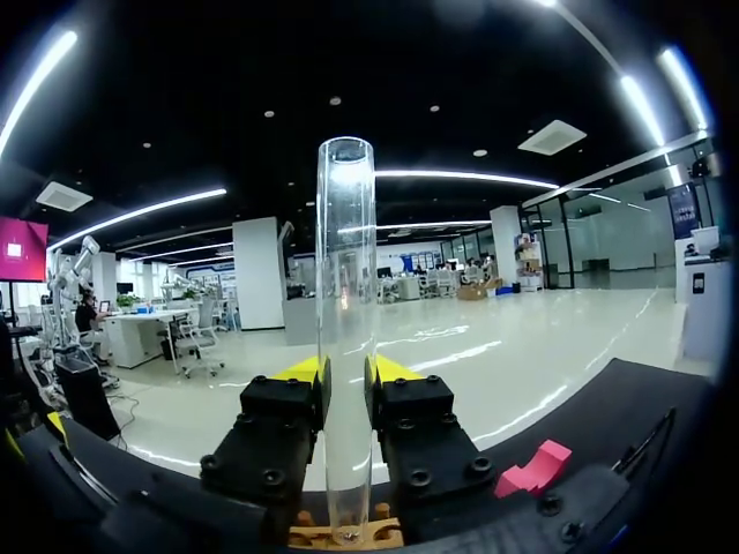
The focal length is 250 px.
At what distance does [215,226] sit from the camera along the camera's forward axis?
193.06 inches

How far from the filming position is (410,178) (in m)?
4.153

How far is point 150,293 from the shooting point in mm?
4519

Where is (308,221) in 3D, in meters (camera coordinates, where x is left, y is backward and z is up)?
(1.088, -5.666, 1.142)

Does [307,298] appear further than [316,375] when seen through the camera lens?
Yes

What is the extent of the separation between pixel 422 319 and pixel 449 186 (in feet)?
9.008

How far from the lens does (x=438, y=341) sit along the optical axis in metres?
3.046

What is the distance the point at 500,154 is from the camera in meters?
3.093

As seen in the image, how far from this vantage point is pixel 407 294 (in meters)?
6.440

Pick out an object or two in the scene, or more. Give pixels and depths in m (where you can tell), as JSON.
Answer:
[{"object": "wooden rack", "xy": [386, 534]}, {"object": "test tube", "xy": [345, 289], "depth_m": 0.089}]

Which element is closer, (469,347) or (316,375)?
(316,375)

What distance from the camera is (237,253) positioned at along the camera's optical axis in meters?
4.927

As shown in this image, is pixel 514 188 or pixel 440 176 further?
pixel 514 188

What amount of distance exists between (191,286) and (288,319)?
2.205 meters

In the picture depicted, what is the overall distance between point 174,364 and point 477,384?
10.885ft

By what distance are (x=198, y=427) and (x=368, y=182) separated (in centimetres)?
201.8

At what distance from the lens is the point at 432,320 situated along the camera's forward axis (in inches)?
166.97

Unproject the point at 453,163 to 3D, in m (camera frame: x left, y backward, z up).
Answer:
(-1.615, -3.510, 1.737)
